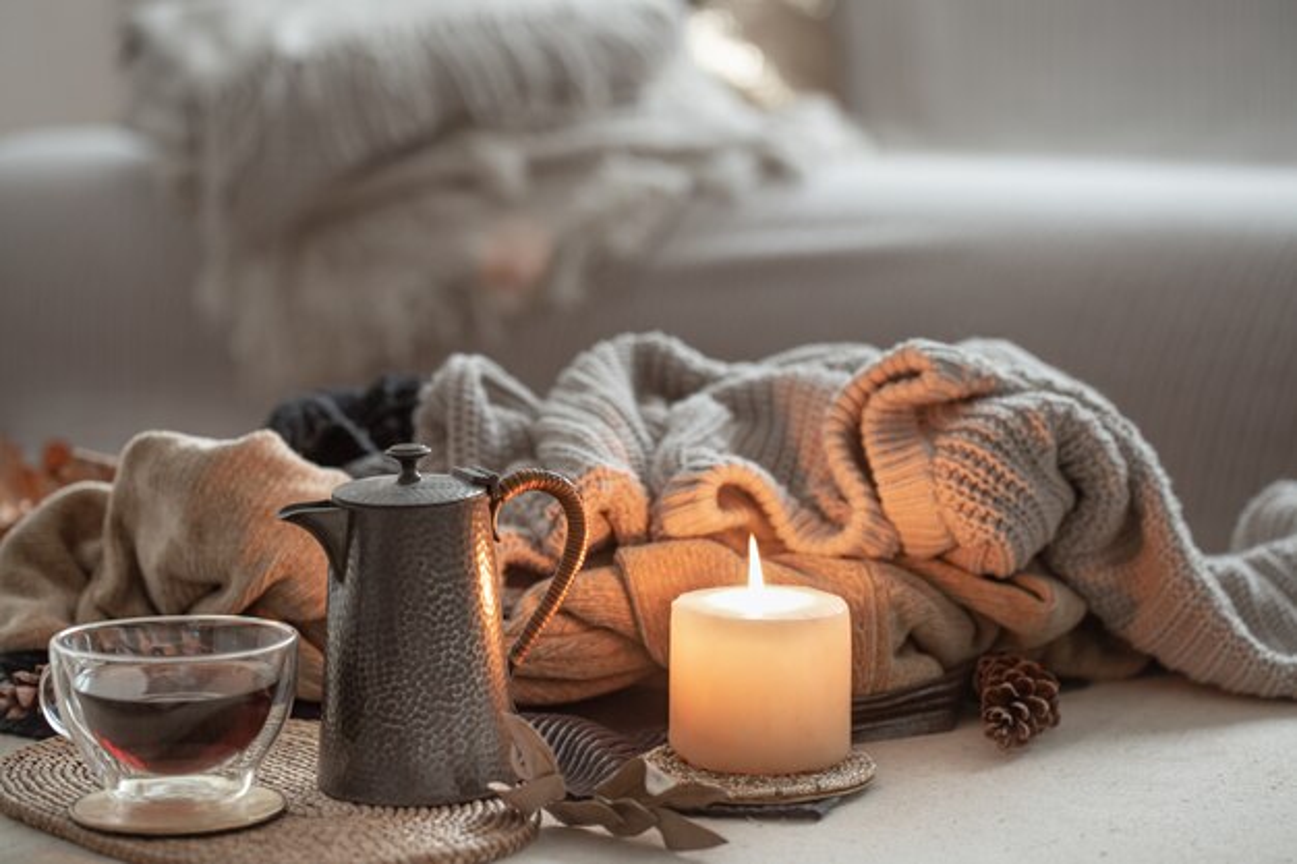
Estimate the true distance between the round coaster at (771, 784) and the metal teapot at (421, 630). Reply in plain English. Straight-line distance, the round coaster at (771, 784) to the metal teapot at (421, 630): 0.19 meters.
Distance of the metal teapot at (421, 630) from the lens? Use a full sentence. The distance between the lens and the metal teapot at (421, 630) is 1.38 meters.
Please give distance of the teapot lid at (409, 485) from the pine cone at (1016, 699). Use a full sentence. The estimated distance from the pine cone at (1016, 699) to the teapot lid at (409, 485) is 0.36 meters.
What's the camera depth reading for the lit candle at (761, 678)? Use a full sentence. The camera depth at the lit candle at (761, 678) is 1.44 meters.
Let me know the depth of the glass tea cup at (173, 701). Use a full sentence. The glass tea cup at (173, 701) has a depth from the camera of 1.33 meters.
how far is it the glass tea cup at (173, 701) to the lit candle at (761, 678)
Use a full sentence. The actual distance between the glass tea cup at (173, 701) and the lit candle at (761, 678) is close to 0.29 meters.
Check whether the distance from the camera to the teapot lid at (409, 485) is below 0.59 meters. Nope
